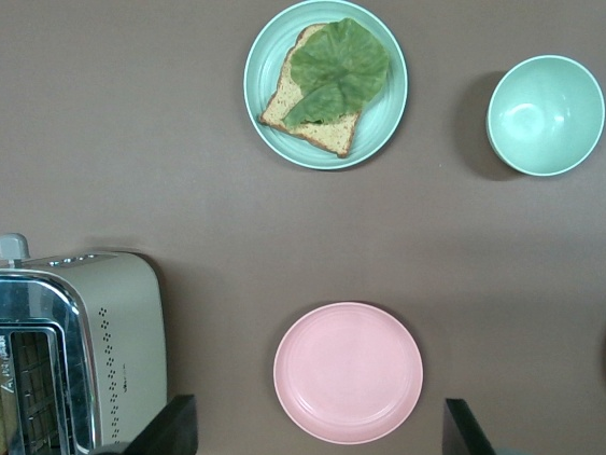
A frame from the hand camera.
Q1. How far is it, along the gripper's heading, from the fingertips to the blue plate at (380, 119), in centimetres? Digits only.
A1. 37.5

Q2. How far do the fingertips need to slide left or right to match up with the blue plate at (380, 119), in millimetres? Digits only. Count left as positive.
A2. -52

